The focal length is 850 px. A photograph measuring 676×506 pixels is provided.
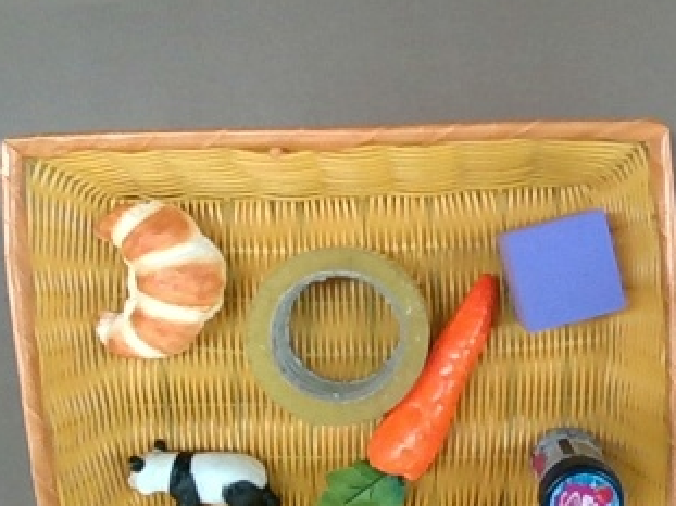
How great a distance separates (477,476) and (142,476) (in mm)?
218

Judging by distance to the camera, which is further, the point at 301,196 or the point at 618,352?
the point at 301,196

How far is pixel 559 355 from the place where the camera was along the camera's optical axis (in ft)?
1.773

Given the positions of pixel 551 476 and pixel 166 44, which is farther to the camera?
pixel 166 44

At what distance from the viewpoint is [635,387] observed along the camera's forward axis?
505 mm

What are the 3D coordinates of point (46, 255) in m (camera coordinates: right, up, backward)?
(-0.176, -0.002, -0.543)

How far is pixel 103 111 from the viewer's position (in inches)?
22.68

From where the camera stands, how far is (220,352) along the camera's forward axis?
1.874ft

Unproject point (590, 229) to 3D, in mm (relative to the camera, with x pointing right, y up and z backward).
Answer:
(146, 14, -477)

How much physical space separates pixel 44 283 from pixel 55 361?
1.92 inches

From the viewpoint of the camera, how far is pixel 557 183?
534mm

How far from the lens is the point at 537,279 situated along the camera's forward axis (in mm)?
482

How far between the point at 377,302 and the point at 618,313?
157 mm

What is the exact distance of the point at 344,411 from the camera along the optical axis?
1.684 feet

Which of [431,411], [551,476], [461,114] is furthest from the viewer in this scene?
[461,114]

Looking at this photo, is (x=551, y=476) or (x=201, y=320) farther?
(x=201, y=320)

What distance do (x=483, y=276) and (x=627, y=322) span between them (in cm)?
9.5

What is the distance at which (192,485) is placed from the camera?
545mm

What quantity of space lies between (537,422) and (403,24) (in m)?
0.274

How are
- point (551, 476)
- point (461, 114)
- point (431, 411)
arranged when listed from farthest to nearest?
point (461, 114) → point (431, 411) → point (551, 476)

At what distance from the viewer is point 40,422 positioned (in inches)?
20.81

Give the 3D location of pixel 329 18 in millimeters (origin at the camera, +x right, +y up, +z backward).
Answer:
(-4, 150, -556)

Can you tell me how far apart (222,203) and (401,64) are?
147 millimetres
